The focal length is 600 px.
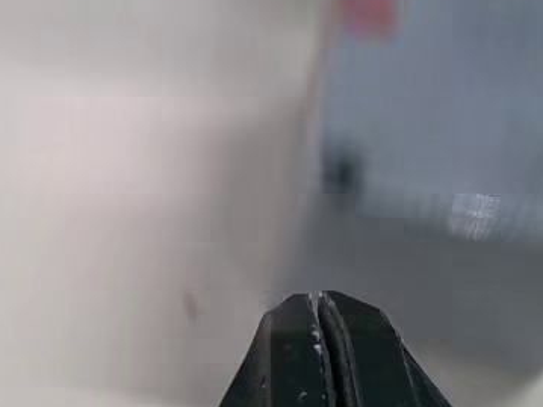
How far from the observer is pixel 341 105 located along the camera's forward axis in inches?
4.37

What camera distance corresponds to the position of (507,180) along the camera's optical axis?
0.340 ft

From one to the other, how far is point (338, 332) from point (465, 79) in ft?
0.207

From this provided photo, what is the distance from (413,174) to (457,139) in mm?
12

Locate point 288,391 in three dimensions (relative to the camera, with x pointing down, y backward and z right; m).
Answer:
(0.021, -0.065, 0.002)

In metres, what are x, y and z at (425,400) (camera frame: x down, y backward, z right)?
(0.022, -0.065, 0.017)

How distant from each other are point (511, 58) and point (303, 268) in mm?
57

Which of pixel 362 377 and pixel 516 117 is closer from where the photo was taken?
pixel 362 377

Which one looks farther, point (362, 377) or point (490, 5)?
point (490, 5)

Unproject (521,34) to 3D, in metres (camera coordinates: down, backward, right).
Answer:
(-0.033, -0.121, 0.049)

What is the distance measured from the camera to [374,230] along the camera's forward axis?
0.349 feet

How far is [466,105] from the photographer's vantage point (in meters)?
0.112

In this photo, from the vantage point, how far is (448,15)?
0.122 meters

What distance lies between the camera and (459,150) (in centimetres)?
10.7

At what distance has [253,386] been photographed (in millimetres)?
68

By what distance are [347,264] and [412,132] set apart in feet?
0.087

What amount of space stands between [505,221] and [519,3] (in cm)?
4.8

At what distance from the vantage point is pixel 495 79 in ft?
0.380

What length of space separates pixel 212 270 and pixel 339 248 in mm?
42

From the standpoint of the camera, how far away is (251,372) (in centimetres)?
7.0
